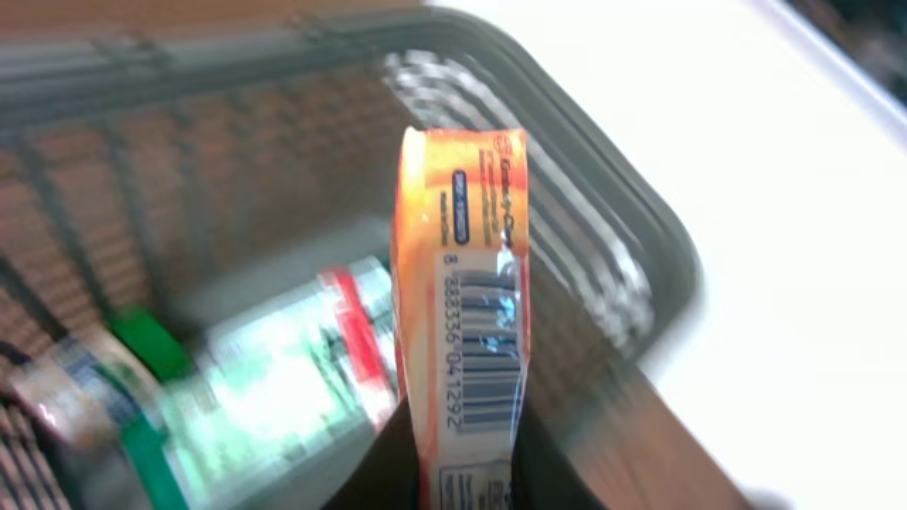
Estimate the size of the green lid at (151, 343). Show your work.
Actual span ≈ 6.3 cm
Opposite edges: (120, 311), (181, 375)
Span in pixels = √((181 − 120)² + (375 − 311)²) = 88 px
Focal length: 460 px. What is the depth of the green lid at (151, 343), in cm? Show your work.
Distance from the camera = focal length × actual span / span in pixels = 460 × 6.3 / 88 = 32.9 cm
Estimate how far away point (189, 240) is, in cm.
35.4
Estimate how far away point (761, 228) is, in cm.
44.6
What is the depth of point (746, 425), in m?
0.546
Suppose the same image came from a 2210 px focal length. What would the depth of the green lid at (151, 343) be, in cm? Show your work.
Distance from the camera = focal length × actual span / span in pixels = 2210 × 6.3 / 88 = 158.2 cm
